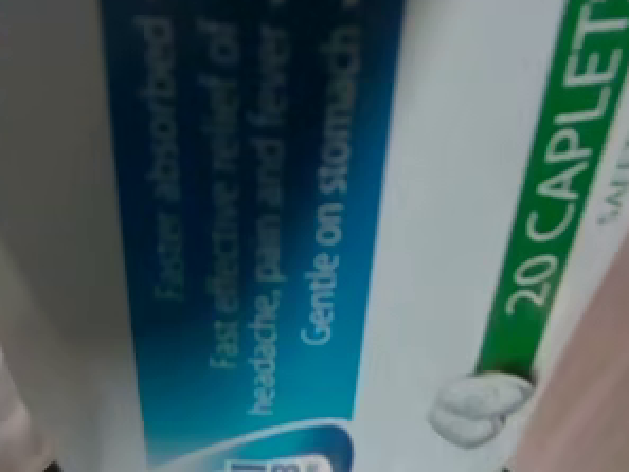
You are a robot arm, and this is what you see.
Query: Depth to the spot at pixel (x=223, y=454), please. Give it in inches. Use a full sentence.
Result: From where the picture was taken, the spot at pixel (x=223, y=454) is about 2.4 in away.
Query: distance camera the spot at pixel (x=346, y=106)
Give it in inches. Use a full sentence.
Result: From where the picture was taken, the spot at pixel (x=346, y=106) is about 1.8 in away.
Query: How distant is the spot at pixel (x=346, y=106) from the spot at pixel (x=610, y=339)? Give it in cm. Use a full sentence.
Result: The spot at pixel (x=610, y=339) and the spot at pixel (x=346, y=106) sit about 22.0 cm from each other.
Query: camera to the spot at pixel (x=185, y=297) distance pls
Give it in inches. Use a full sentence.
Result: From the viewpoint of this photo, the spot at pixel (x=185, y=297) is 2.1 in away.
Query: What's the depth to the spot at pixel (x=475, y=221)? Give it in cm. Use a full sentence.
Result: The spot at pixel (x=475, y=221) appears at a camera distance of 5.2 cm.
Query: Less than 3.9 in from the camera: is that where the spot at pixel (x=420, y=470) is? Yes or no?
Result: Yes.
